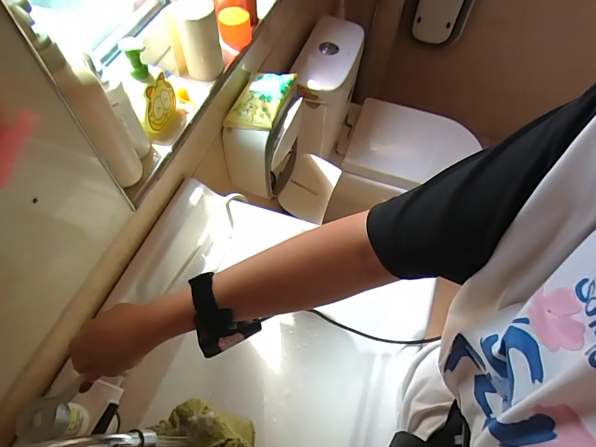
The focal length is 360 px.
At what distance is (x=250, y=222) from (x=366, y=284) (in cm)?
35.2

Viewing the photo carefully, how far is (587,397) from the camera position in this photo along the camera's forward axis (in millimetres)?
191

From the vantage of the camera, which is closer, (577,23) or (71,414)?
(71,414)

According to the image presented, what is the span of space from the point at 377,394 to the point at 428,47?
1417 millimetres

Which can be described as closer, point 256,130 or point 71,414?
point 71,414

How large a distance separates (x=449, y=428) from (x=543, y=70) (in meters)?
1.708

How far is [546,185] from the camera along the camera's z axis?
0.226m

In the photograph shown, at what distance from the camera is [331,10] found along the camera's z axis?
1.359m

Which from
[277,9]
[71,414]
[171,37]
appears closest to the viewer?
[71,414]

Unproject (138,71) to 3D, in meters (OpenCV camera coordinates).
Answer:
(-0.236, -0.225, 0.518)

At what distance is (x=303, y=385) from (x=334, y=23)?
1.010 m

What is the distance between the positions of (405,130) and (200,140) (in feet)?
2.751

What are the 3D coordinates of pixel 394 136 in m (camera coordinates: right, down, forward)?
(0.332, -0.301, 1.260)

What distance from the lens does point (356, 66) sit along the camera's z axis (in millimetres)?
1068

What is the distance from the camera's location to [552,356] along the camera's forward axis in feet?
0.717

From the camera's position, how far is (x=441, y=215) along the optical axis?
268 millimetres

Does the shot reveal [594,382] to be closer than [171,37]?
Yes

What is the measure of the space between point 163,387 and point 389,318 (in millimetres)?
455

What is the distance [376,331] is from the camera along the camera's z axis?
1.785 feet

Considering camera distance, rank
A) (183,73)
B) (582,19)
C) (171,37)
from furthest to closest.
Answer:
(582,19), (183,73), (171,37)

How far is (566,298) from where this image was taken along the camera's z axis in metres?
0.223

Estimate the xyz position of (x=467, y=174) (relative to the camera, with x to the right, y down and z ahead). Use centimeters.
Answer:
(12.2, -3.5, 26.3)

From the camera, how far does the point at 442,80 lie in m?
1.590
